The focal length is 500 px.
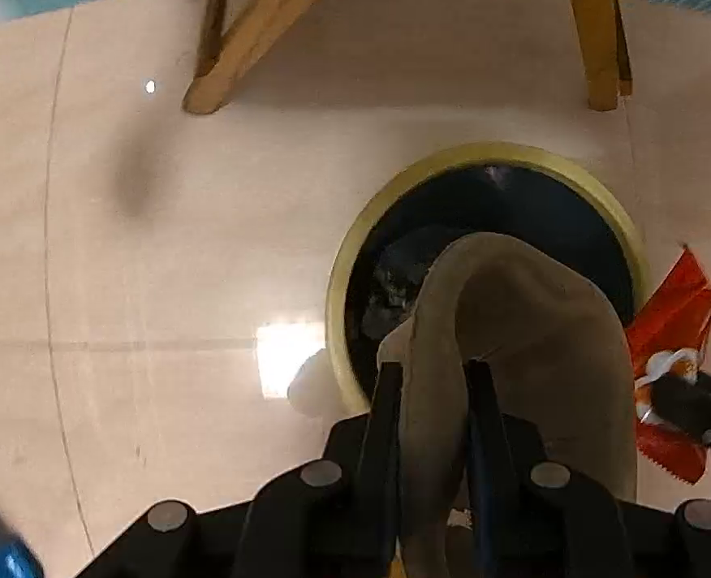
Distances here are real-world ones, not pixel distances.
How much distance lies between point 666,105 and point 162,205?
2.268 feet

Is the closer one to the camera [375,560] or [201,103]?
[375,560]

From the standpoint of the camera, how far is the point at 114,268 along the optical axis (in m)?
0.566

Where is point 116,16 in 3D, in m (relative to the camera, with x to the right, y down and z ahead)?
(-0.346, -0.363, 0.562)

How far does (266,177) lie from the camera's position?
56.8 cm

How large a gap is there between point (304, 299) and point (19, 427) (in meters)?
0.459

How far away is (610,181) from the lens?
0.576 meters

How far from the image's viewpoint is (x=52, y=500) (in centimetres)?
56.9

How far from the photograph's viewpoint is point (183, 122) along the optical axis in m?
0.565

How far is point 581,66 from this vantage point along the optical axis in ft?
1.885

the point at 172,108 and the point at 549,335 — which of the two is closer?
the point at 549,335

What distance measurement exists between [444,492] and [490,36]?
2.052 ft

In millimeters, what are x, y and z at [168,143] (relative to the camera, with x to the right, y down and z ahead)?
(-233, -172, 565)

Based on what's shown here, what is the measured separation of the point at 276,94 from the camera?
1.862 ft

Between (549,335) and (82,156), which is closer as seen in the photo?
(549,335)

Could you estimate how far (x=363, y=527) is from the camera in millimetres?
70

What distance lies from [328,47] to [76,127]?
34.8 cm
